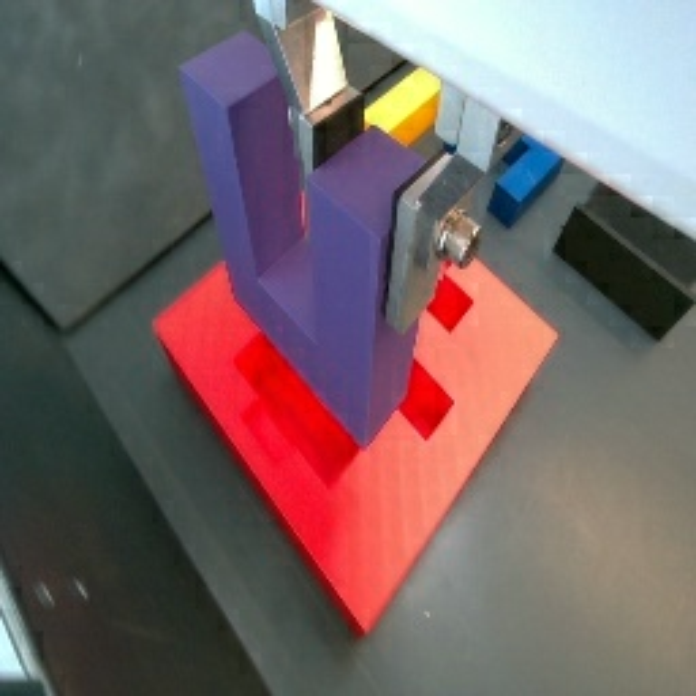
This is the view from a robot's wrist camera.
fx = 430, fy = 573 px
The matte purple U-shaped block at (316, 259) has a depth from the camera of sixteen centimetres.
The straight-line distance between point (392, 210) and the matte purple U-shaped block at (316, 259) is four centimetres.
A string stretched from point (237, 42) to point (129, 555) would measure twenty-two centimetres.
